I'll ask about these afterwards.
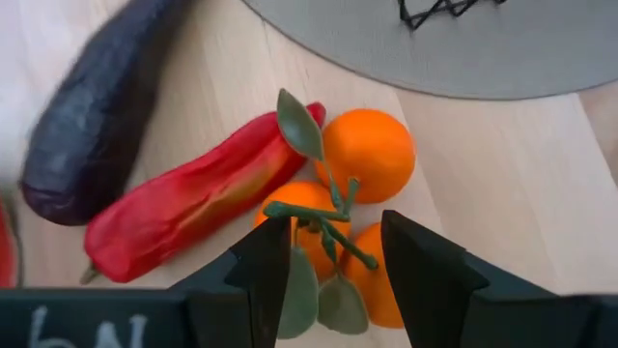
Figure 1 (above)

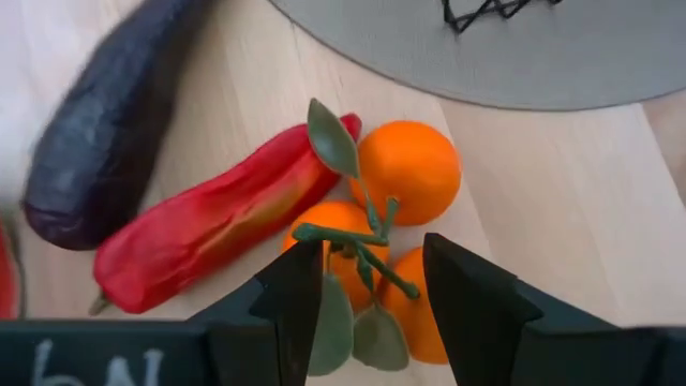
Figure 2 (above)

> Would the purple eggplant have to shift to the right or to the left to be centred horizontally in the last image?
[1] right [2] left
1
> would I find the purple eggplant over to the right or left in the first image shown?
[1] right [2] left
2
